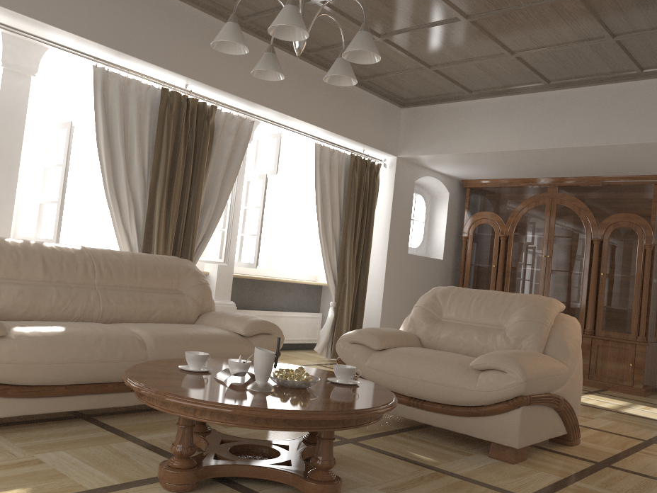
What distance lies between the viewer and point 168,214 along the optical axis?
4.90 meters

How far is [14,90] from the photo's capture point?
173 inches

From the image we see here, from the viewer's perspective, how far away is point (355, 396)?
101 inches

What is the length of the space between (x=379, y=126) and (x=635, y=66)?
253 cm

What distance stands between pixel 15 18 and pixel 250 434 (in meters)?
3.00

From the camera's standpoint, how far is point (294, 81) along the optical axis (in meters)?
5.78

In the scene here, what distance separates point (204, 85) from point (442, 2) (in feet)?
6.40

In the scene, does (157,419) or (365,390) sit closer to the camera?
(365,390)

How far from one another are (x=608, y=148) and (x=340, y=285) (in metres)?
2.87

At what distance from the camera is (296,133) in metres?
6.43

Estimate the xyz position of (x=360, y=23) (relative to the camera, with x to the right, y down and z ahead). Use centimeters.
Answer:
(25, -177, 499)

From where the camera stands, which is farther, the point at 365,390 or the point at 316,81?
the point at 316,81

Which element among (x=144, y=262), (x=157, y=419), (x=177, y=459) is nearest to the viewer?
(x=177, y=459)

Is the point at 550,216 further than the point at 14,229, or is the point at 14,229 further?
the point at 550,216

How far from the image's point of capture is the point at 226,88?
5182mm

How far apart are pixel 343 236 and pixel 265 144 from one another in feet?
4.47

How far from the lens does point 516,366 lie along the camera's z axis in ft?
10.9

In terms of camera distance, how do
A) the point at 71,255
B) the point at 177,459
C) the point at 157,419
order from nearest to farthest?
the point at 177,459 → the point at 157,419 → the point at 71,255

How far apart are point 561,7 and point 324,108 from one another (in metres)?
2.42

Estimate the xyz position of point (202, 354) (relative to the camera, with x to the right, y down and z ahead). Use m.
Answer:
(-0.57, 0.49, 2.83)

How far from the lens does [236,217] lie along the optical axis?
6.02 meters

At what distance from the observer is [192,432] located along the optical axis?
241 centimetres

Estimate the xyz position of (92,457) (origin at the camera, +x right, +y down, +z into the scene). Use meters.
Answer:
(-1.00, 0.89, 2.64)
